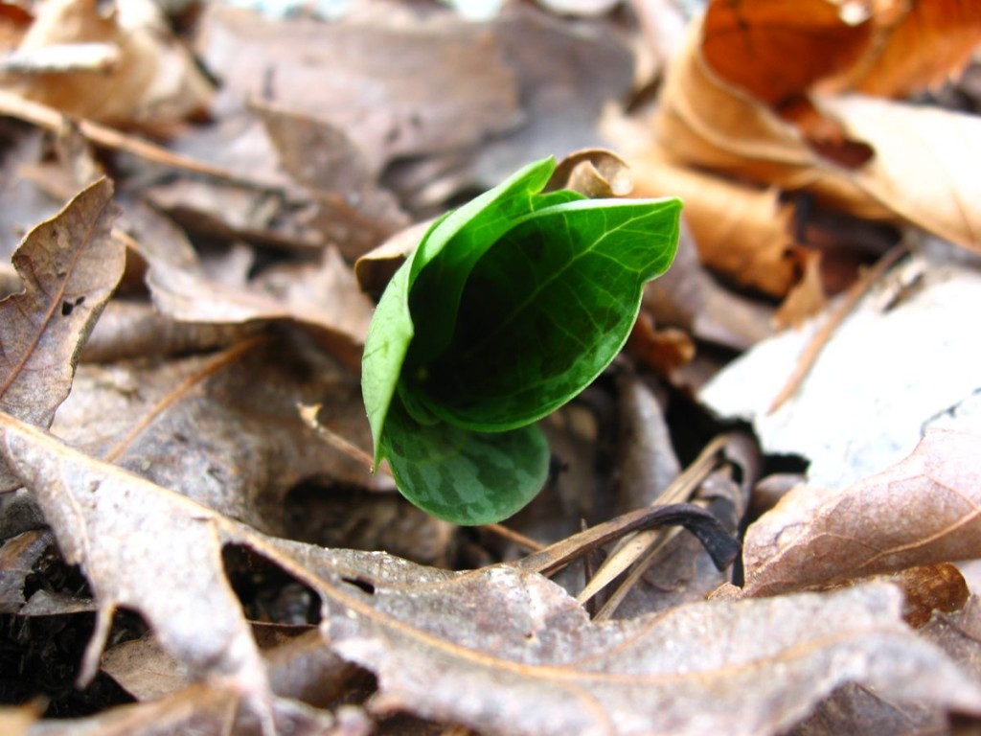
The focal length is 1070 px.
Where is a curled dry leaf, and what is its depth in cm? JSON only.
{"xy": [729, 223], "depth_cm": 17.6}
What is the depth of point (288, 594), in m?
0.132
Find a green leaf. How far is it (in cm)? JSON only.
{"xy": [503, 335], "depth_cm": 13.5}
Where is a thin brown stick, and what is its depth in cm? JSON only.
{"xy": [832, 325], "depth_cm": 15.8}
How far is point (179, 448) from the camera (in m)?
0.132
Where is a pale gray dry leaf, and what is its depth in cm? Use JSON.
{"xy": [222, 424], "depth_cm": 13.9}
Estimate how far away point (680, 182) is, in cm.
18.2
